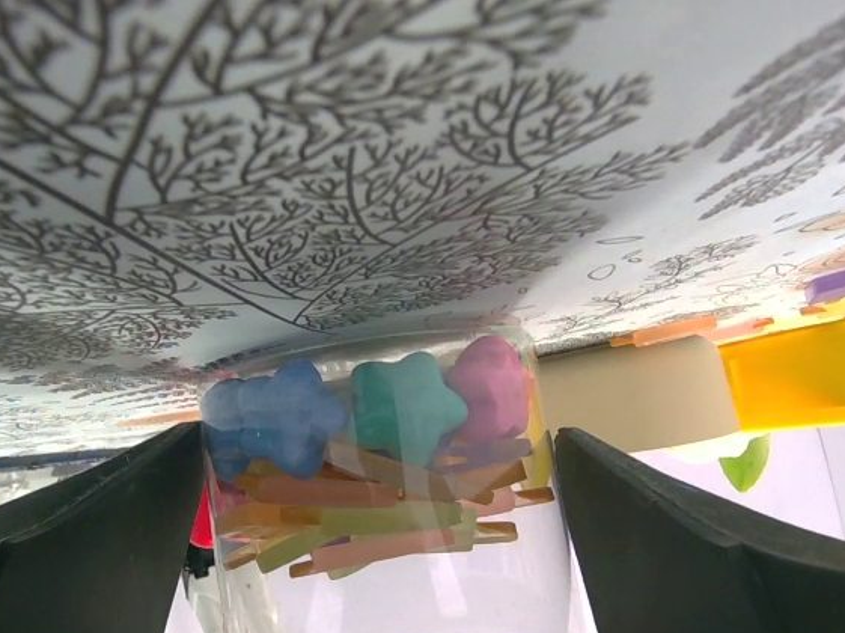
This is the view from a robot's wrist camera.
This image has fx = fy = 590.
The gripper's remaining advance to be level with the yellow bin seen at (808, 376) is 154 mm.
